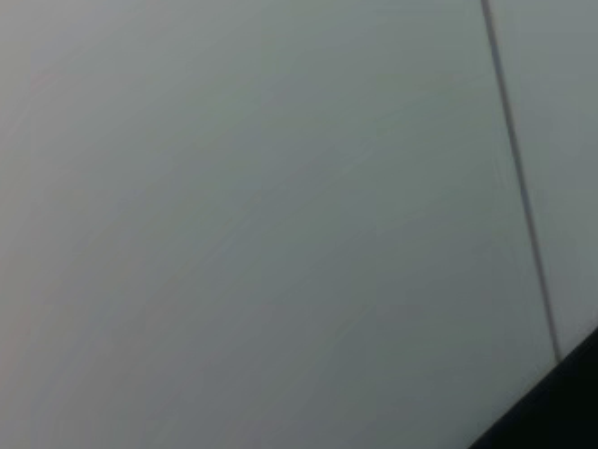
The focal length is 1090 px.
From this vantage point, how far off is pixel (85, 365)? around 17.0 inches
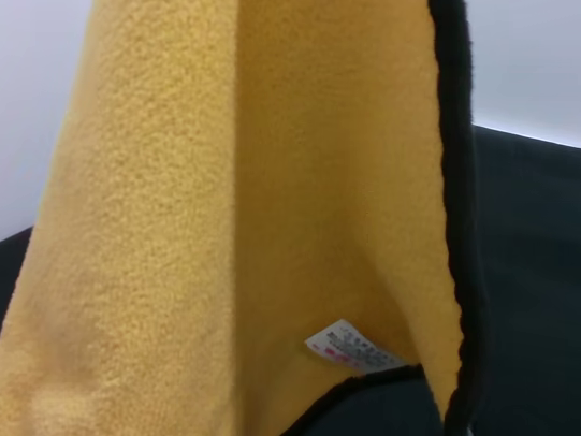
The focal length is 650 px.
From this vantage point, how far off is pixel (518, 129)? around 30.1 inches
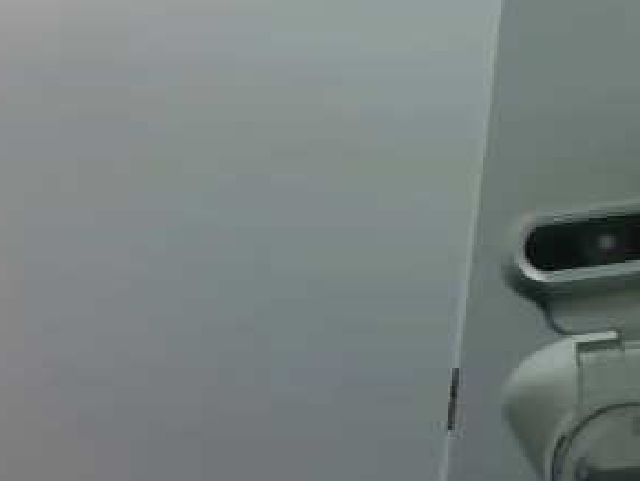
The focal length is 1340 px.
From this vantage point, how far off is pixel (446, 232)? around 36.1 inches
